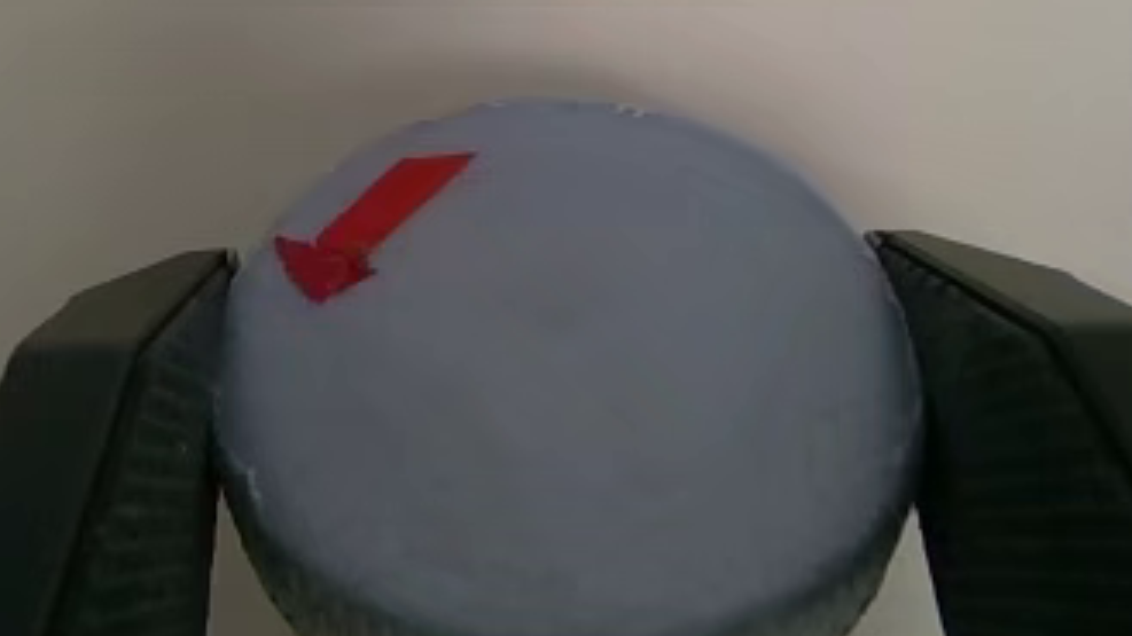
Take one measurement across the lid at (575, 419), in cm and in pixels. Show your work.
True size: about 4.4 cm
Endpoints: (214, 406), (919, 433)
Size in pixels = sqrt((919 - 214)^2 + (433 - 406)^2) = 706 px
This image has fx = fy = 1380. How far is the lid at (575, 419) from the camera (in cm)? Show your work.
Depth = focal length * true size / size in pixels = 1380 * 4.4 / 706 = 8.6 cm
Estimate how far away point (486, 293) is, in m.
0.09
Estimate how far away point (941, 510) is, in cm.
8.8
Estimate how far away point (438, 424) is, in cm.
8.3
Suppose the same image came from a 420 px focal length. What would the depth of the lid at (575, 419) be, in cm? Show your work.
Depth = focal length * true size / size in pixels = 420 * 4.4 / 706 = 2.6 cm
